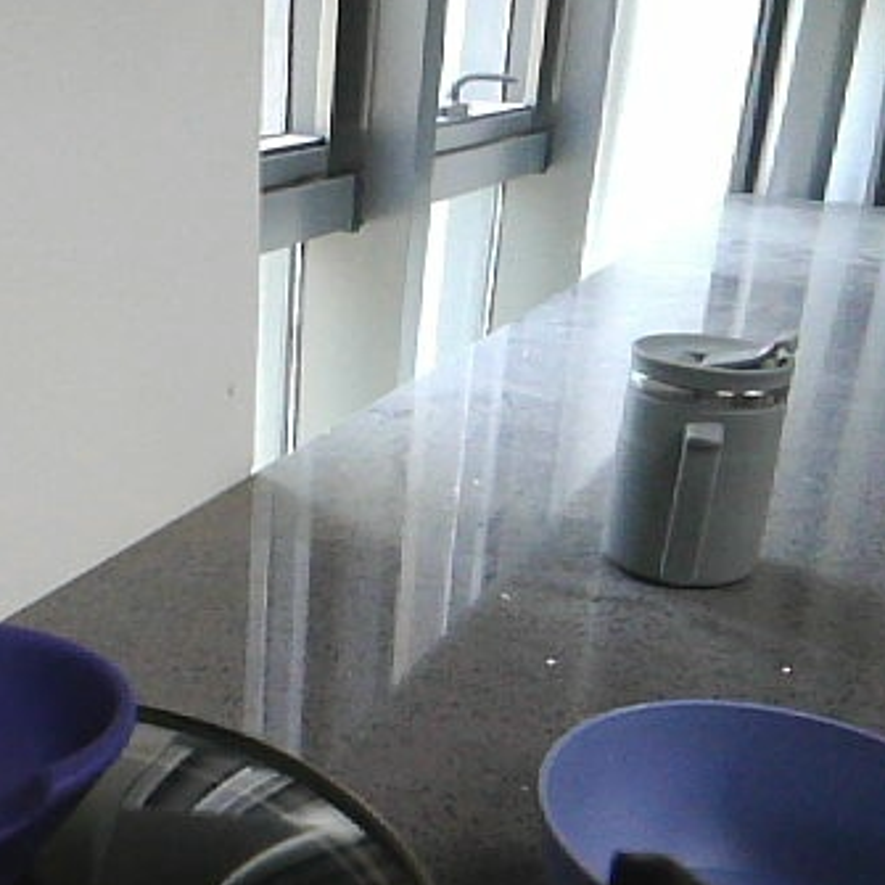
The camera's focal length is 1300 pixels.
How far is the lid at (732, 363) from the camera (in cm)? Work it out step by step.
Real size ≈ 8.3 cm
Edge pixels: (634, 361), (793, 365)
Size in the image = √((793 − 634)² + (365 − 361)²) = 159 px
Distance from the camera = focal length × real size / size in the image = 1300 × 8.3 / 159 = 67.9 cm
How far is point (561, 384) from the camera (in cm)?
109.4
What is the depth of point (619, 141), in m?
2.322
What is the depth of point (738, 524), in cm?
70.1
